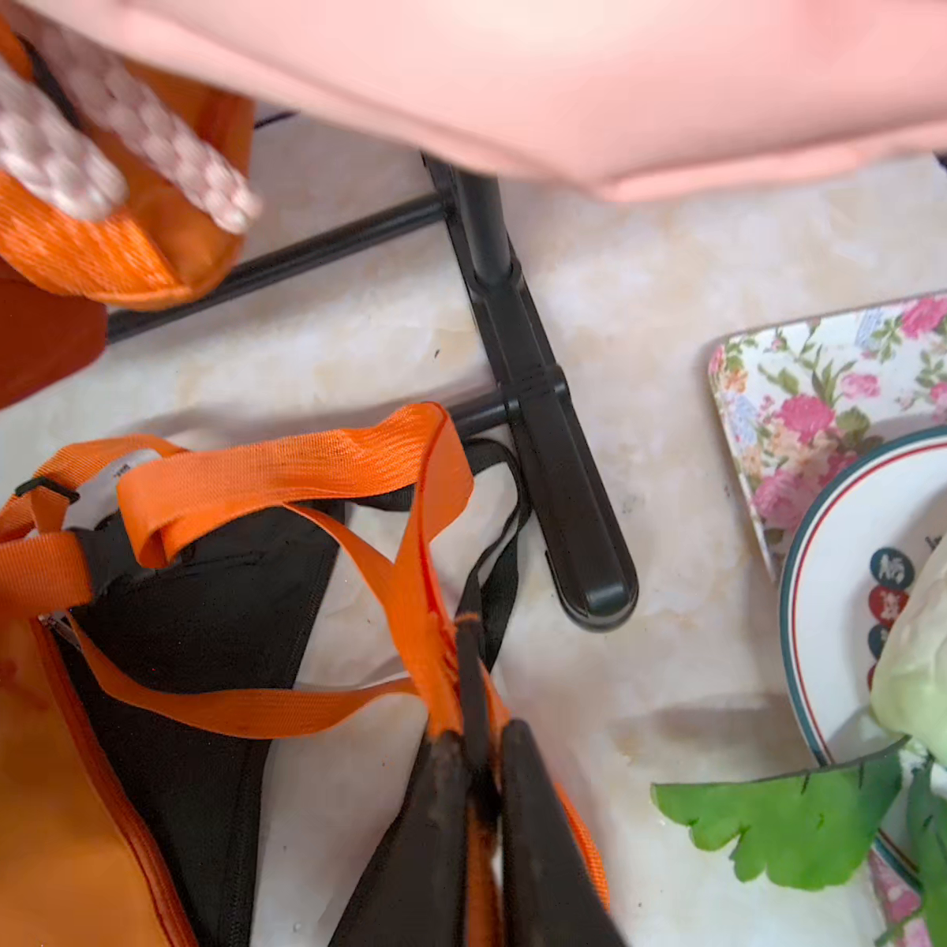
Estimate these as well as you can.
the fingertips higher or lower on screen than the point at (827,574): lower
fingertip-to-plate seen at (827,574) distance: 22cm
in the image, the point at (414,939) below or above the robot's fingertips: below
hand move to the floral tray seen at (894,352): 23cm to the right, then 0cm up, then 23cm forward
